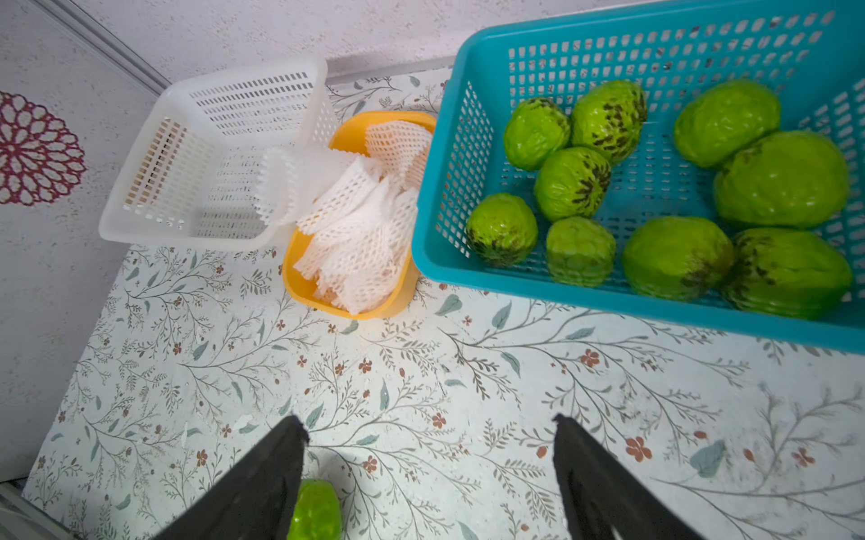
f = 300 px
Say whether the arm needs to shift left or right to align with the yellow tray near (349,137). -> Left.
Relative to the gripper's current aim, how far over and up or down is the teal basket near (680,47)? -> Right 23.3 cm, up 13.1 cm.
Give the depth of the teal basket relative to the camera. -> Approximately 28.2 cm.
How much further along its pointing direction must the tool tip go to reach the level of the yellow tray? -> Approximately 38.5 cm.
